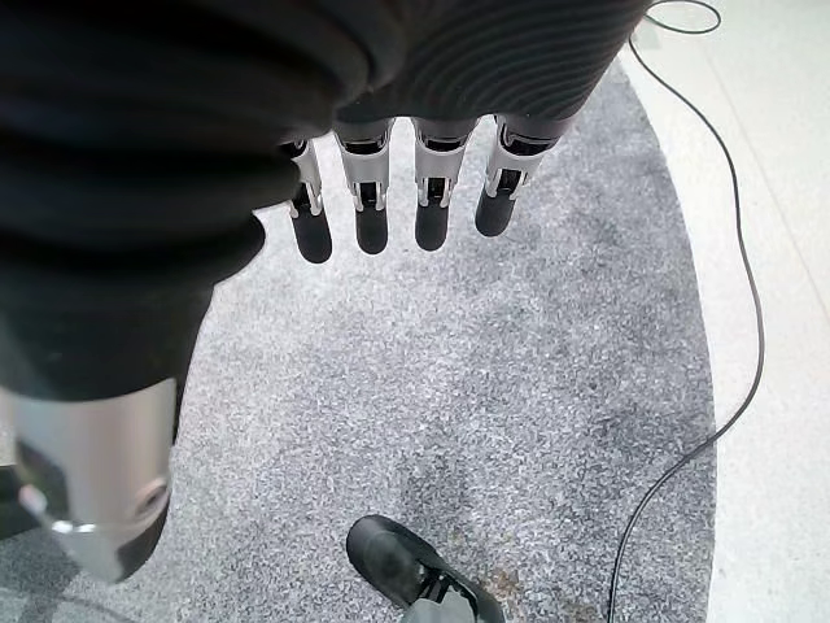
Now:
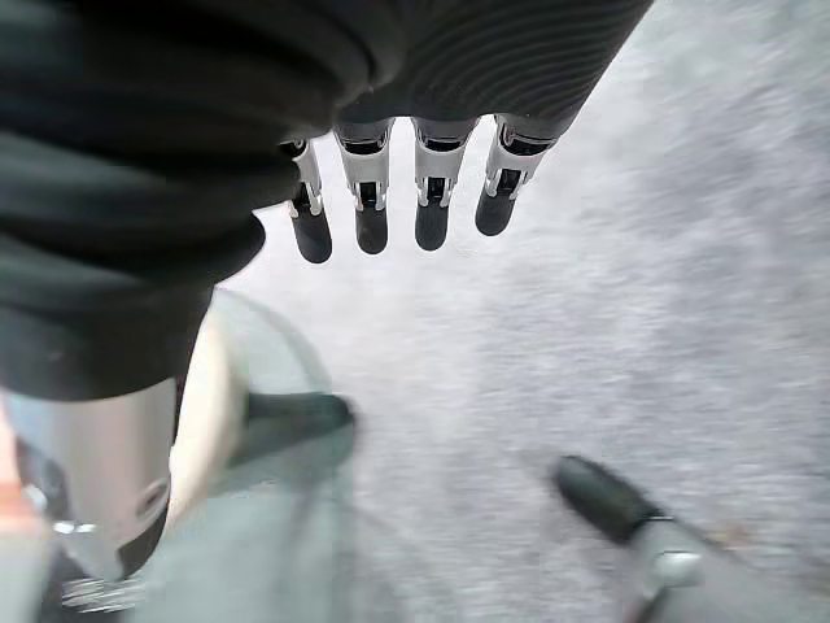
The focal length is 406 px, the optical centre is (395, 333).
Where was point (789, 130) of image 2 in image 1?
[555, 216]
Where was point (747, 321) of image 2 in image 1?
[519, 375]
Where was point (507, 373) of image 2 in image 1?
[311, 423]
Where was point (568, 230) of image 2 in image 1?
[381, 279]
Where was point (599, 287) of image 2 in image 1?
[405, 337]
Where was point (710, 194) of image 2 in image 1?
[496, 261]
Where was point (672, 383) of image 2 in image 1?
[460, 433]
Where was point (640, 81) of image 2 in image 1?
hidden
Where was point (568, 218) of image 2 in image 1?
[382, 267]
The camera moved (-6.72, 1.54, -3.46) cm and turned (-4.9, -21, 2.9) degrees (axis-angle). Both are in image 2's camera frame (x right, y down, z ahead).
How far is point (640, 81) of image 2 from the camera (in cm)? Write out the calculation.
Same point in image 1: hidden, so can't triangulate
Depth: about 68.5 cm
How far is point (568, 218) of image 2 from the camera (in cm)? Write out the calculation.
Same point in image 1: (382, 267)
Lens distortion: small
Without the rotation = (382, 267) rotated by (4.9, 21, -2.9) degrees = (533, 222)
Shift in x = 533 - 568 = -35 px
Pixels from centre = 533 - 395 = 138 px
Depth = (focal length * move right - pixels from centre * move ahead) / shift = (406 * (-6.72) - 138 * (-3.46)) / (-35) = (-2728.32 - (-477.48)) / (-35) = -2250.84 / (-35) = 64.3 cm
